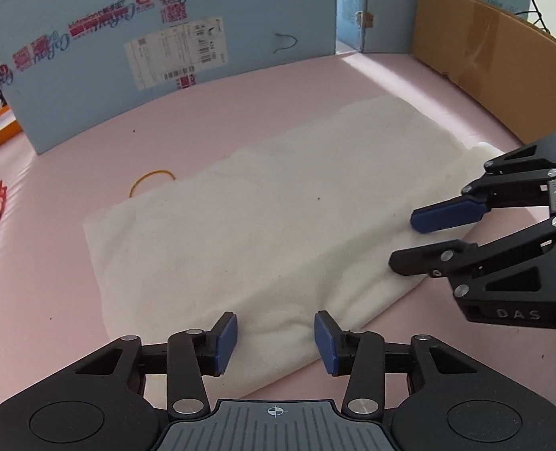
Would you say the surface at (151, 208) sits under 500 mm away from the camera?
yes
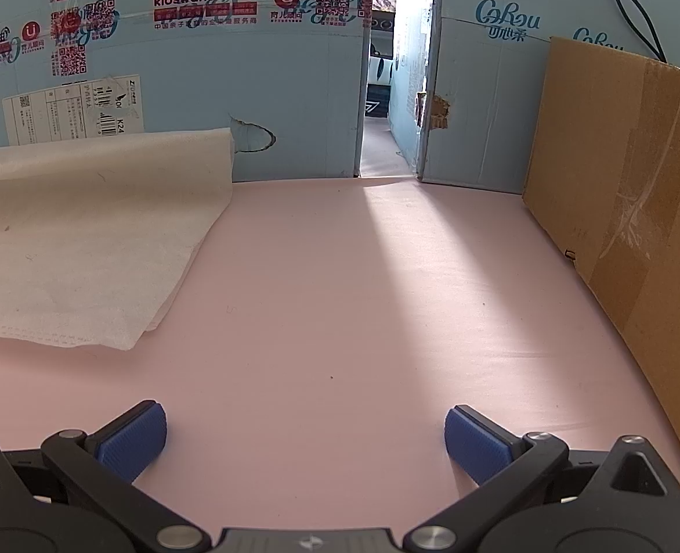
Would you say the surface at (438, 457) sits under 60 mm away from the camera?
no
